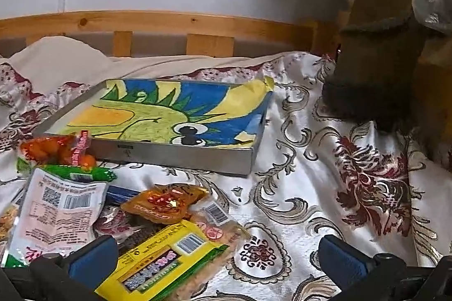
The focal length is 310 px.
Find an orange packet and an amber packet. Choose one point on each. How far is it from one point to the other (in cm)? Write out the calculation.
Orange packet: pixel (57, 149), depth ≈ 38.9 cm
Amber packet: pixel (165, 205), depth ≈ 30.8 cm
Offset across the image ≈ 18.0 cm
Depth offset = 38.9 − 30.8 = 8.1 cm
Distance = √(offset across the image² + depth offset²) = √(18.0² + 8.1²) = 19.7 cm
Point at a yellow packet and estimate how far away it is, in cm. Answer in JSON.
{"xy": [165, 263], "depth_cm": 23.1}
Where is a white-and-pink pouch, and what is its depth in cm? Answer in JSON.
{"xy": [57, 217], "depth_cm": 28.9}
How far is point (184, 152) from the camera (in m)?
0.380
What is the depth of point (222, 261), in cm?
26.2
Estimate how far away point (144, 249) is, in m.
0.242
